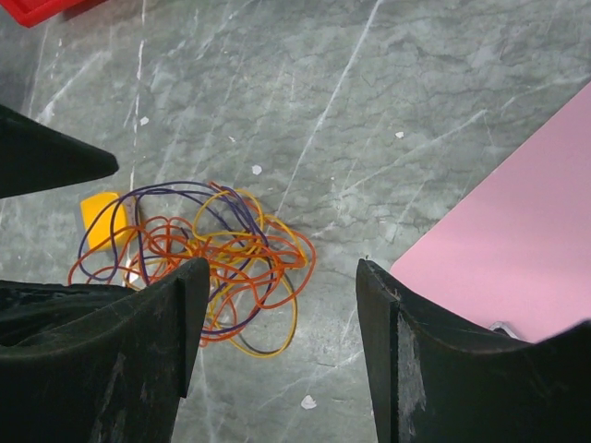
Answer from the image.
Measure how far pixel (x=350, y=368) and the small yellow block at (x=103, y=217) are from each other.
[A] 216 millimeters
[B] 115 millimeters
A
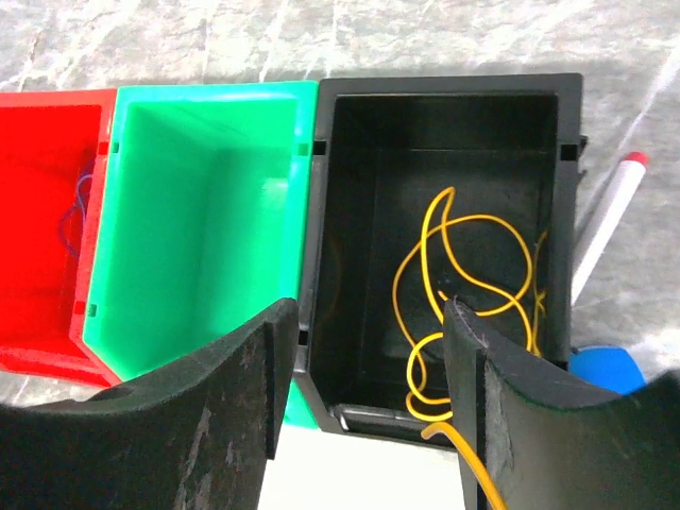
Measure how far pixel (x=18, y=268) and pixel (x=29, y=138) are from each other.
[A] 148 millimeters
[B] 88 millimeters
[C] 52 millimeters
B
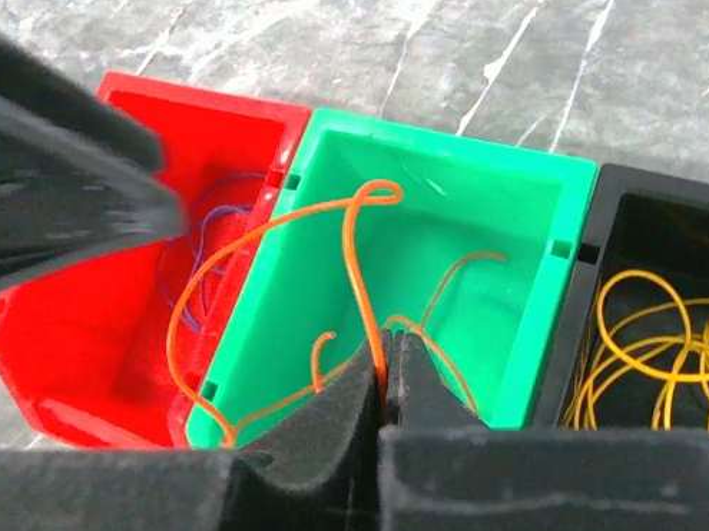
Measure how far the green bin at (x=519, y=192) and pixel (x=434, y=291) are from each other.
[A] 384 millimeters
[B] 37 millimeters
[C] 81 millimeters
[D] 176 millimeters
C
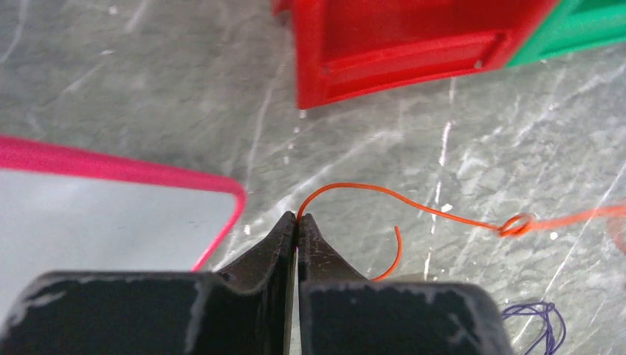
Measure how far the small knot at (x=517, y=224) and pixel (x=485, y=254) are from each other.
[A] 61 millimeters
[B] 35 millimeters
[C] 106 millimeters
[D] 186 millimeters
B
